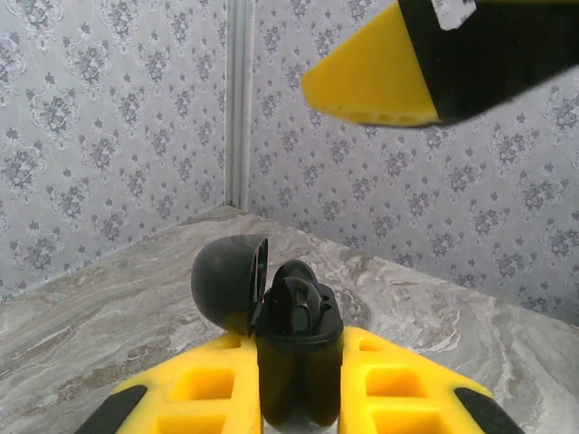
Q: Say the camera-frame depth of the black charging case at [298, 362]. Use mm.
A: 72mm.
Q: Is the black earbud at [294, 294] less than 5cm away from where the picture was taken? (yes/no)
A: No
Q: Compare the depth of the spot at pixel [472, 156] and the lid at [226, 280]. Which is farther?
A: My answer is the spot at pixel [472, 156].
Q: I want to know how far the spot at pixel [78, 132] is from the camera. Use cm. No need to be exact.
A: I'd estimate 52cm.
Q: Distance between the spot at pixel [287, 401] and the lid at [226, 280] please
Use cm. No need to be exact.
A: Best guess: 3cm.
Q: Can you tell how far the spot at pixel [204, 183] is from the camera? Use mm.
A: 783mm or so.
